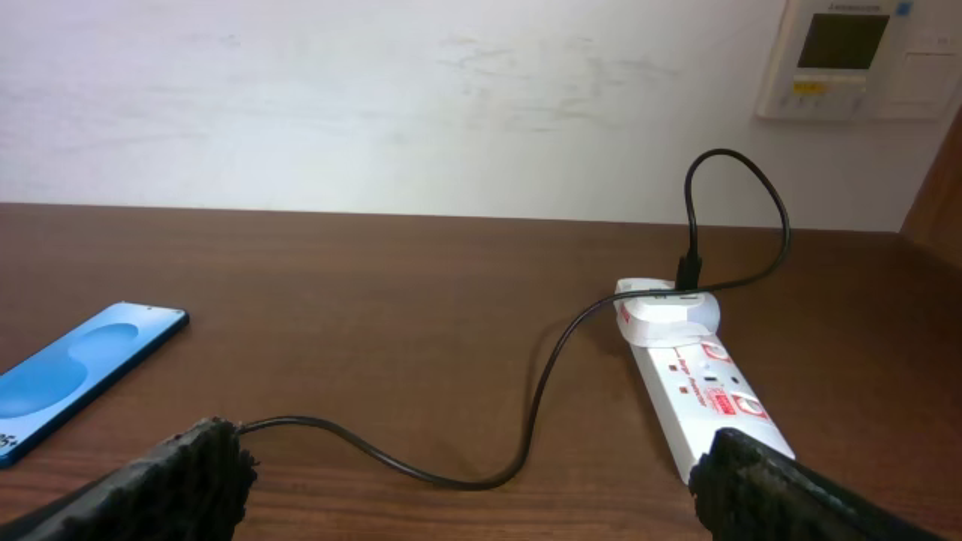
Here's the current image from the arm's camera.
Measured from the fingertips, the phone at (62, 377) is 0.377 m away.
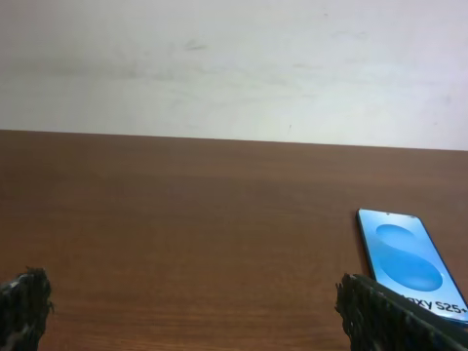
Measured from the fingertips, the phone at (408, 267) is 0.324 m away.
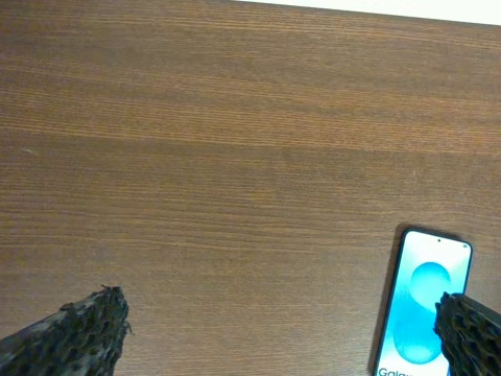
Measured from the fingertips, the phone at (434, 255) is 0.296 m away.
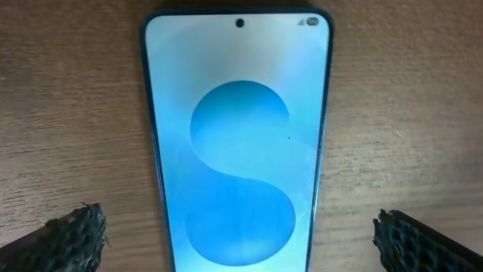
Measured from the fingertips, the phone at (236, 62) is 0.061 m away.
